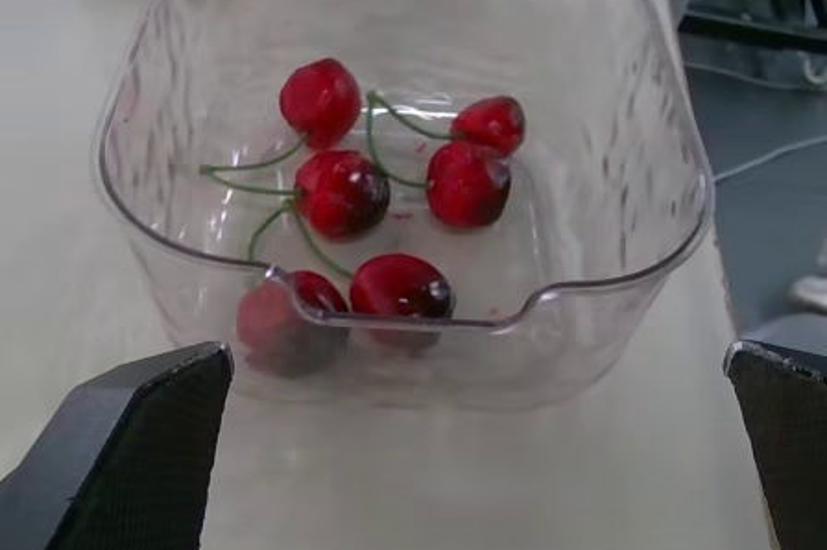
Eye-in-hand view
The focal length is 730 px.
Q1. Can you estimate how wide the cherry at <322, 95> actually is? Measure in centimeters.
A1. About 2.8 cm

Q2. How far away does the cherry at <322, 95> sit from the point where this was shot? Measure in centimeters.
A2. About 25.4 cm

